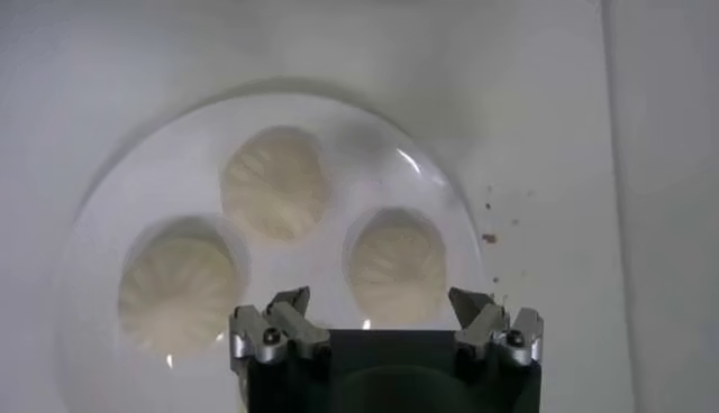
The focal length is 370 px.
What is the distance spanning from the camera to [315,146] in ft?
0.982

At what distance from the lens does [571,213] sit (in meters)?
0.361

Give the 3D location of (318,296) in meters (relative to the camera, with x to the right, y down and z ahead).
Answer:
(-0.036, 0.069, 0.300)

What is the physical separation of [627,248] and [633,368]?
121 millimetres

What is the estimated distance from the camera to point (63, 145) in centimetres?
27.1

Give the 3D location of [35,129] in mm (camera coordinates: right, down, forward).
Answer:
(-238, -59, 268)

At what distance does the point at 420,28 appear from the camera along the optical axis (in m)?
0.341

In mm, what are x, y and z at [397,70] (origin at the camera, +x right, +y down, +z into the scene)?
(30, -126, 332)

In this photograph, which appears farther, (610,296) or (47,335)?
(610,296)

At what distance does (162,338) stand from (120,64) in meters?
0.210

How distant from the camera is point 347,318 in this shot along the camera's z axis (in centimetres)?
30.4

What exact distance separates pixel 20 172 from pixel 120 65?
104mm

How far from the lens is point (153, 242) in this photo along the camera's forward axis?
269mm

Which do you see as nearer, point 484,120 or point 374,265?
point 374,265

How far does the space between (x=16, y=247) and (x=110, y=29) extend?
0.174 m

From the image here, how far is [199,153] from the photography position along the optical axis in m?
0.275

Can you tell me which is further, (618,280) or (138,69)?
(618,280)

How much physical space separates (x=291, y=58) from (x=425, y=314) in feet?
0.801

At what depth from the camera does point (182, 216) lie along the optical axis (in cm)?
27.6

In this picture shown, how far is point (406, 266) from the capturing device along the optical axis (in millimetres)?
315

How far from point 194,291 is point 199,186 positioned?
7.9 centimetres
